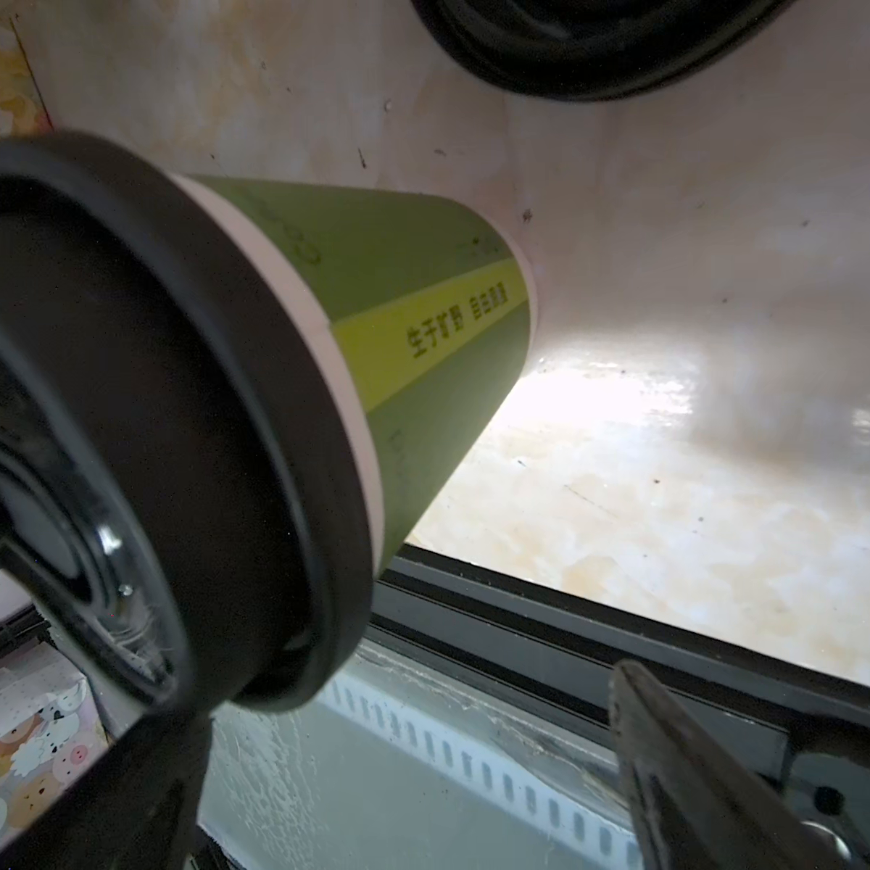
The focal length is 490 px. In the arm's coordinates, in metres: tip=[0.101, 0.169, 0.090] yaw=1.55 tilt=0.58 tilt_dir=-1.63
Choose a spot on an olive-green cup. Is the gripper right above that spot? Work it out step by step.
Olive-green cup: pixel (413, 302)
Where the gripper would land: (567, 477)
Offset right in the image ≈ -0.010 m
Offset up in the image ≈ 0.068 m
Image right, in the arm's axes = (cos(yaw), sin(yaw)) = (cos(1.55), sin(1.55)) = (0.021, 1.000)
Image up, in the arm's axes = (-sin(yaw), cos(yaw)) = (-1.000, 0.021)
Move = offset right × image right + offset up × image up = -0.010 × (0.021, 1.000) + 0.068 × (-1.000, 0.021) = (-0.068, -0.009) m
Target = tip + move = (0.101, 0.169) + (-0.068, -0.009) = (0.033, 0.160) m
Length of the move = √((-0.068)² + (-0.009)²) = 0.069 m
Lined up (within 0.02 m)? 0.069 ≥ 0.02, so no
